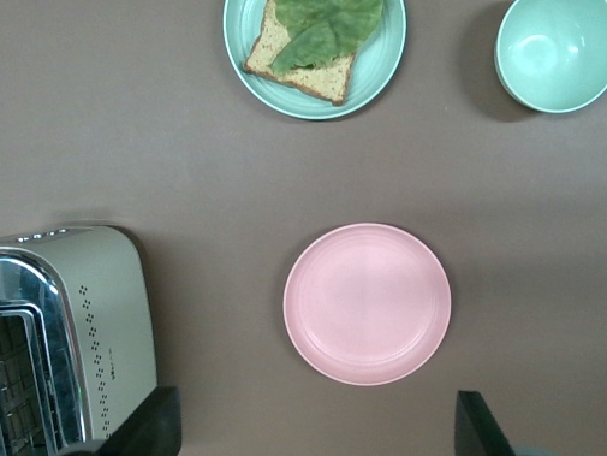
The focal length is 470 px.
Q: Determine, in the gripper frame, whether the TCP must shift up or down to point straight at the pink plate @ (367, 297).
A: down
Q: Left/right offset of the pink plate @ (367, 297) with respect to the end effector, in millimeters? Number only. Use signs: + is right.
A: +32
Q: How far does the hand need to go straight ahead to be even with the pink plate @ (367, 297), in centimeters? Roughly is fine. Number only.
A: 41
